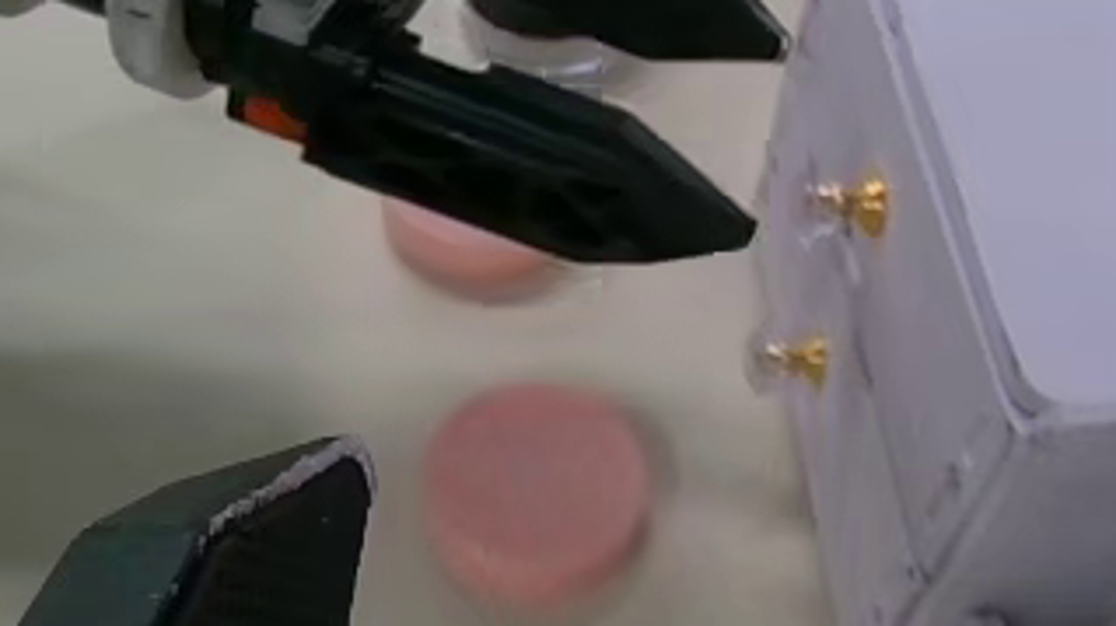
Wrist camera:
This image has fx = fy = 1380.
The width across the round pink makeup sponge located at (540, 470) works out to 2.1 inches.
The round pink makeup sponge located at (540, 470) sits 13.1 inches from the camera.
